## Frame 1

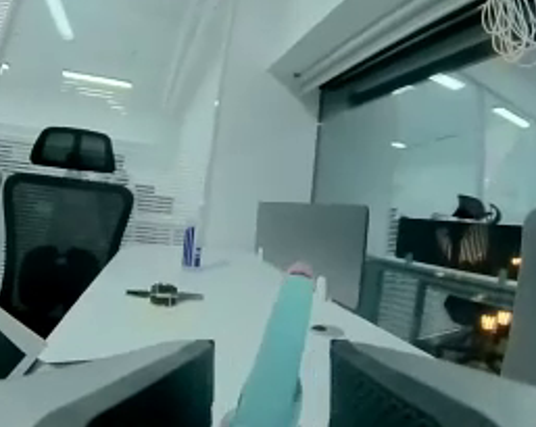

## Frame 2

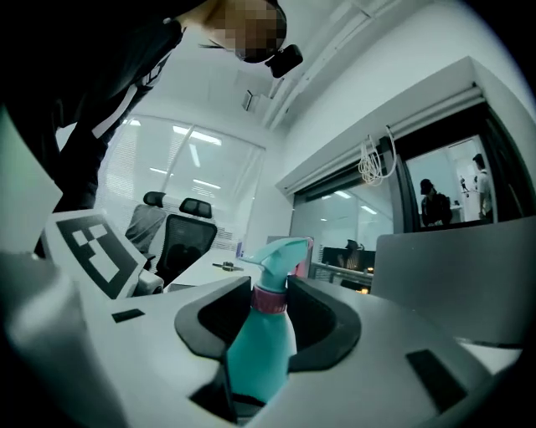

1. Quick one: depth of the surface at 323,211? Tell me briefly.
Depth: 1.57 metres.
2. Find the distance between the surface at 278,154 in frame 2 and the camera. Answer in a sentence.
That's 1.89 metres.
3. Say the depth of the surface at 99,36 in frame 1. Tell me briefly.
Approximately 1.38 metres.
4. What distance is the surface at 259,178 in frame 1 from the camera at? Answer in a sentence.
It's roughly 1.69 metres from the lens.
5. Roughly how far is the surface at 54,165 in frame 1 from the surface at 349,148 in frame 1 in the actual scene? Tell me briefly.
Just about 1.50 metres.
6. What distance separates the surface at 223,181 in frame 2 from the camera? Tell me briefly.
Looks like 1.62 metres.
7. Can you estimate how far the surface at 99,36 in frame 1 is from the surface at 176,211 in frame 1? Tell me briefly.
Just about 1.02 metres.
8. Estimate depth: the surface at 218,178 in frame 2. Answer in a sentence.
That's 1.60 metres.
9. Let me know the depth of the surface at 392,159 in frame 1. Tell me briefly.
1.55 metres.
